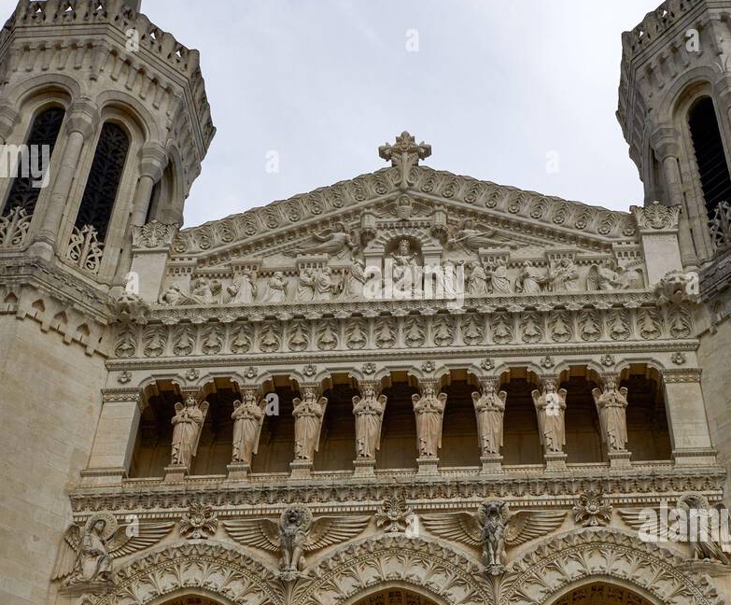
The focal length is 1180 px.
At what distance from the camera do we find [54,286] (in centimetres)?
2432

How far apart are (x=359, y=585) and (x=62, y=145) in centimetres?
1328

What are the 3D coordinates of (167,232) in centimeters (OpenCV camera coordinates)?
(-453, -161, 2739)

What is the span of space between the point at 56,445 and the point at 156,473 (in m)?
2.31

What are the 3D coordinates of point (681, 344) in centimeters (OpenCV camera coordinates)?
(623, 82, 2316)

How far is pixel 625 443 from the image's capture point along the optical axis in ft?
71.4

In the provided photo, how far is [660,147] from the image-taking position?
27.9m

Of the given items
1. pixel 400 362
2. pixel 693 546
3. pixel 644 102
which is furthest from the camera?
pixel 644 102

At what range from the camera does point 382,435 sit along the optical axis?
78.2 feet

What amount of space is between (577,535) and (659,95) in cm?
1313

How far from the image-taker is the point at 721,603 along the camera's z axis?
19.0 m

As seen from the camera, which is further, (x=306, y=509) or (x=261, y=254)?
(x=261, y=254)

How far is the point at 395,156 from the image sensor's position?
94.7ft

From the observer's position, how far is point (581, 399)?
2354 cm

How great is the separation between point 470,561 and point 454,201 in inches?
400

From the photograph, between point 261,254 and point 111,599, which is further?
point 261,254

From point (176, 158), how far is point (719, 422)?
1626 centimetres

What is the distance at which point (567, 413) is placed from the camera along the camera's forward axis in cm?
2359

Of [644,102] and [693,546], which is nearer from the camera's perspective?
[693,546]

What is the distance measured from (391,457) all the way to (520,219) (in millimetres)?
6680

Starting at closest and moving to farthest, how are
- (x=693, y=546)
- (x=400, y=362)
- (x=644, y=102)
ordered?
1. (x=693, y=546)
2. (x=400, y=362)
3. (x=644, y=102)

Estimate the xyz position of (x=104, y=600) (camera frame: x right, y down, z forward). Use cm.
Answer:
(-446, 510, 2033)

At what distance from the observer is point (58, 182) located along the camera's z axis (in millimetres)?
26691
